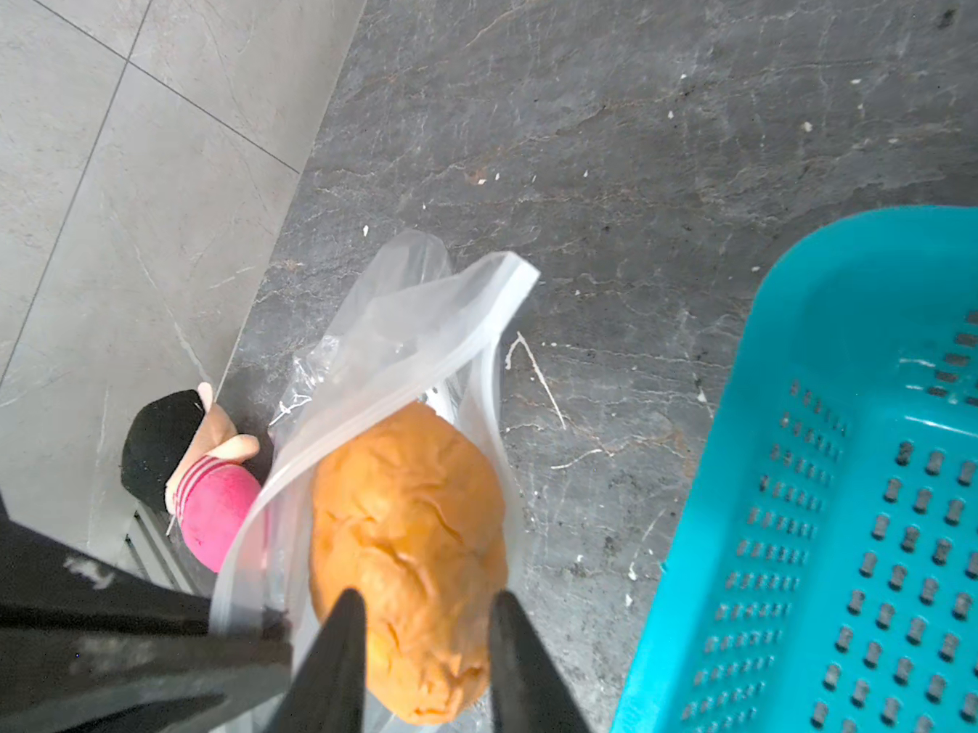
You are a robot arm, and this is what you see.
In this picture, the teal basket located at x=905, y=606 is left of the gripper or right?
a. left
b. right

b.

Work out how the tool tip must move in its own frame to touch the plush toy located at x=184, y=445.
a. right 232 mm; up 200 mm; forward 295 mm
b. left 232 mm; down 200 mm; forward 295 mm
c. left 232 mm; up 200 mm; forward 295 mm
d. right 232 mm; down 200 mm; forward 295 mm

b.

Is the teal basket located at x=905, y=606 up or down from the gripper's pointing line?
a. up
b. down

b.

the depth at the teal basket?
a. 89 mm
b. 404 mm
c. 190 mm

c.

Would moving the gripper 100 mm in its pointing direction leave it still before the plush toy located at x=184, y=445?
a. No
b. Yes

b.

